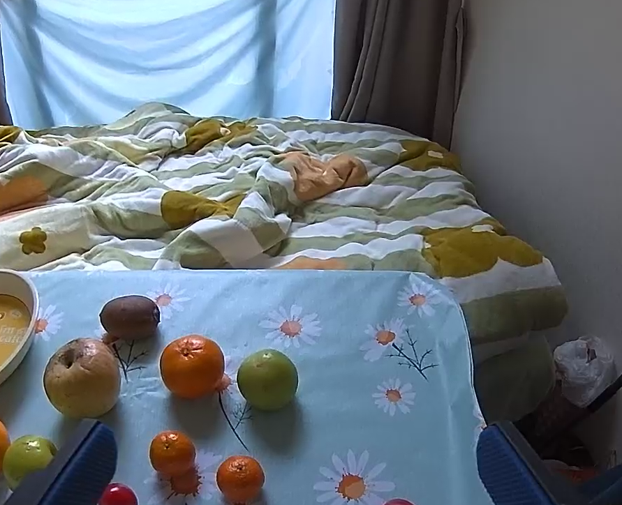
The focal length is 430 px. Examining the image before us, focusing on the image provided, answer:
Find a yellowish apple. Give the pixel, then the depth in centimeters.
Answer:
[82, 378], 29.9 centimeters

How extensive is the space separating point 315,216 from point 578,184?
63.0cm

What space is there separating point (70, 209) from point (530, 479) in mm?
974

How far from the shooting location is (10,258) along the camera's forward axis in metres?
0.746

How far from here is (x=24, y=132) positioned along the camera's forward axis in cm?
96.5

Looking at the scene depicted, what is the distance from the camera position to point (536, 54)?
3.095ft

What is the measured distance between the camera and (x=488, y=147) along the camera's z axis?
49.21 inches

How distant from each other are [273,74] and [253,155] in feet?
1.982

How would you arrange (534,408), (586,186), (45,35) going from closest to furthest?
1. (534,408)
2. (586,186)
3. (45,35)

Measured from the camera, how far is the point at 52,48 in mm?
1315

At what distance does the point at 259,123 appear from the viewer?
4.300 feet

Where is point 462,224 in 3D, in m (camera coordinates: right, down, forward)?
(0.324, -0.064, 0.880)

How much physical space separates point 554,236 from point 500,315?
1.487ft

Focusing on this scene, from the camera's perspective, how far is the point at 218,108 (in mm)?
1598

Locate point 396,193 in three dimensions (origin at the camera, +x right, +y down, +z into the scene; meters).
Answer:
(0.211, -0.149, 1.048)

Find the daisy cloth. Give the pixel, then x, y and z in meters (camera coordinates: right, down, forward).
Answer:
[328,422], at (0.016, 0.147, 0.353)

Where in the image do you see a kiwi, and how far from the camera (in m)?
(130,315), 0.396 m

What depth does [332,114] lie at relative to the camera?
1619 millimetres

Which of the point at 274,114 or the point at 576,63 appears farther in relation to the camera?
the point at 274,114

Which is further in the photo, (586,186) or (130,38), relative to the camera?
(130,38)

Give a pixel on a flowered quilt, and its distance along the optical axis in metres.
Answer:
(167, 192), 0.895 metres
